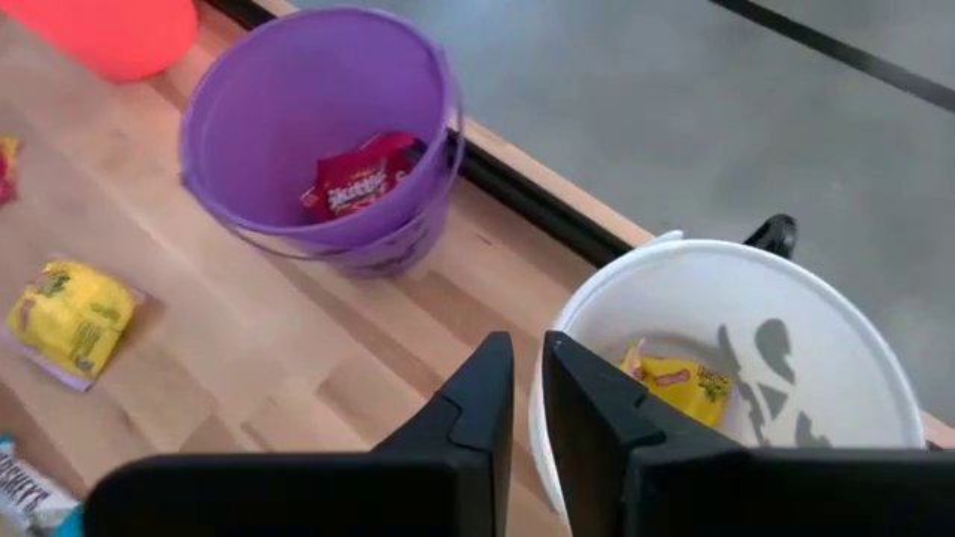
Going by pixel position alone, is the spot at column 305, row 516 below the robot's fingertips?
yes

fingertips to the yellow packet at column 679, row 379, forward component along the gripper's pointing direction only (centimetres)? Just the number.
14.8

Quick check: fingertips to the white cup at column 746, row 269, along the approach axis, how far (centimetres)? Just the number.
10.7

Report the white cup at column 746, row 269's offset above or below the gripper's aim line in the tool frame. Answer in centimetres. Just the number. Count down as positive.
2.0

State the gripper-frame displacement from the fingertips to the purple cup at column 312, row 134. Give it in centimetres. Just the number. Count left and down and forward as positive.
13.4, -2.5, 25.5

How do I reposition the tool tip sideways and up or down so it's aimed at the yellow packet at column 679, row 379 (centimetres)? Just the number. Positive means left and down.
-10.2, 10.5

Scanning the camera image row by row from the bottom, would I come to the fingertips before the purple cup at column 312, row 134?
yes

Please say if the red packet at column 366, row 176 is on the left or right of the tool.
left

